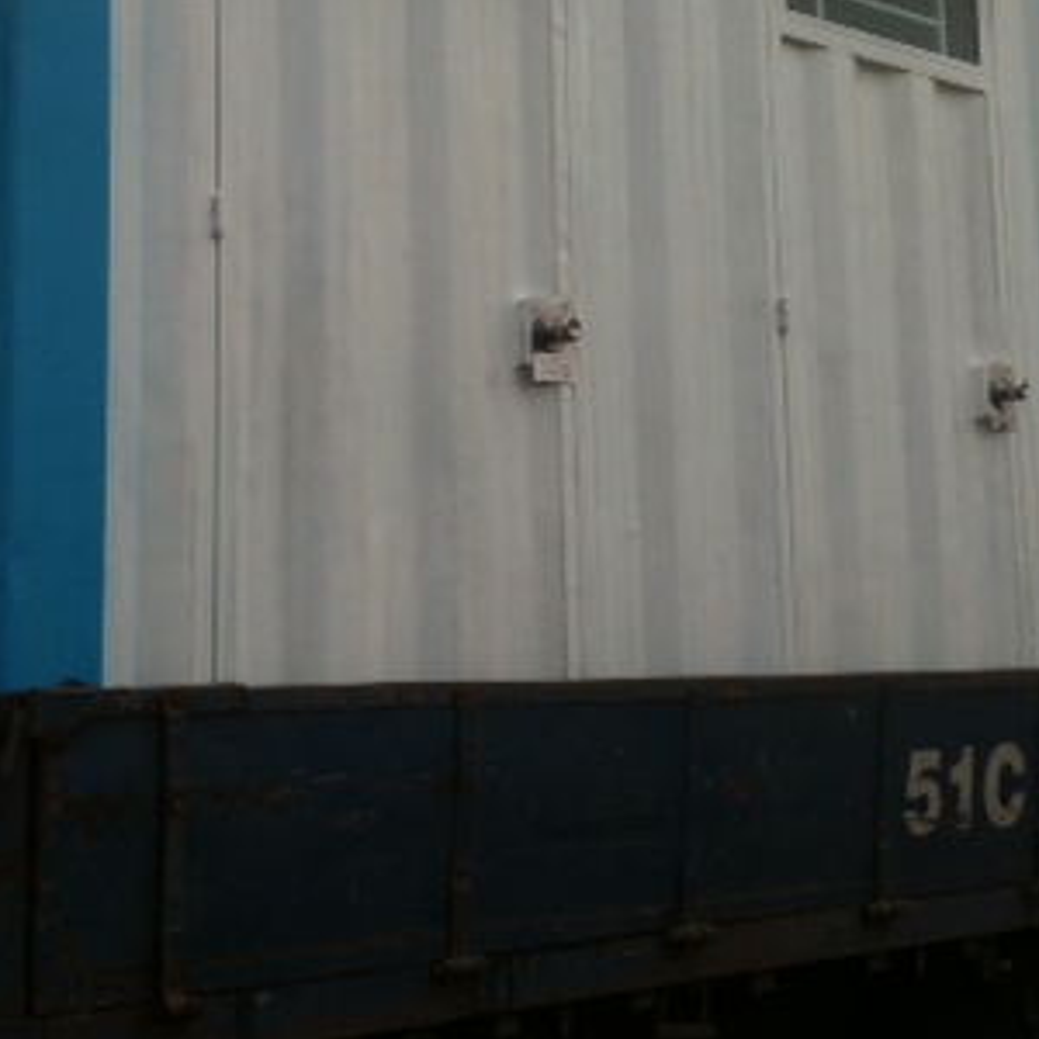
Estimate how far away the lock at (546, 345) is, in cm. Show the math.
Endpoints: (550, 294), (550, 385)
Actual size ≈ 17.3 cm
Apparent size = 385 - 294 = 91 px
Focal length ≈ 2240 px
Distance from the camera = focal length * actual size / apparent size = 2240 * 17.3 / 91 = 425.8 cm
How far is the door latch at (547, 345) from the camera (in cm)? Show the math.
Endpoints: (550, 295), (550, 385)
Actual size ≈ 17.1 cm
Apparent size = 385 - 295 = 90 px
Distance from the camera = focal length * actual size / apparent size = 2240 * 17.1 / 90 = 425.6 cm
